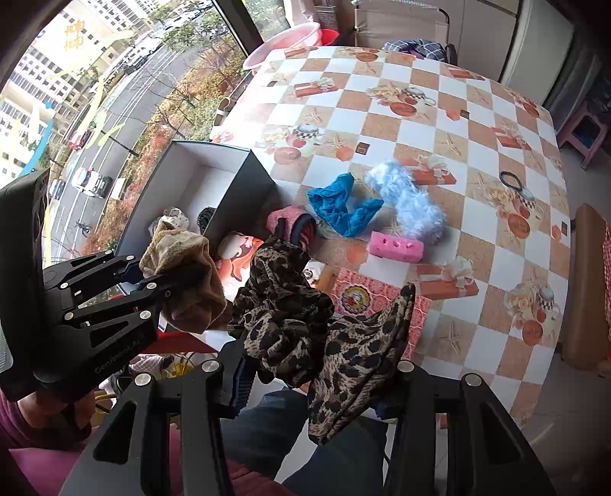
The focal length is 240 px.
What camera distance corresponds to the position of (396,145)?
34.4cm

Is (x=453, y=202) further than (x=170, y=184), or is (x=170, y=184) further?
(x=170, y=184)

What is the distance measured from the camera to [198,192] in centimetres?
41.9

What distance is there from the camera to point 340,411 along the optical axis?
0.225ft

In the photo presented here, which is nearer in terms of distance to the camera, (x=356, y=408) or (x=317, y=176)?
(x=356, y=408)

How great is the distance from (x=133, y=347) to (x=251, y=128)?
46.4 centimetres

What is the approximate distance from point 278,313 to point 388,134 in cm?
38.2

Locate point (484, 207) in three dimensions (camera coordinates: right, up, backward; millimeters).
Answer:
(278, 85, -289)

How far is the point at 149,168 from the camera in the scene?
7.261 feet

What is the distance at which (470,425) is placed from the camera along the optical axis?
0.042 m

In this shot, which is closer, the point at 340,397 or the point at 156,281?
the point at 340,397

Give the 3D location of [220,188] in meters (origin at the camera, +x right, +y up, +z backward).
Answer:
(-0.164, 0.136, -0.407)

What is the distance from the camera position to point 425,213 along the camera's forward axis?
273 mm

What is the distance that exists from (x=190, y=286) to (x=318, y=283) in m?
0.153

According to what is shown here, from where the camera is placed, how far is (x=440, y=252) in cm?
29.8

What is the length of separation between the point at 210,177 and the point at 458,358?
0.530 meters

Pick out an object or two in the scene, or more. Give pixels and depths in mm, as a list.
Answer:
- leopard-print scarf [301,324]: 95 mm

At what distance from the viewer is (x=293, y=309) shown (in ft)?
0.341
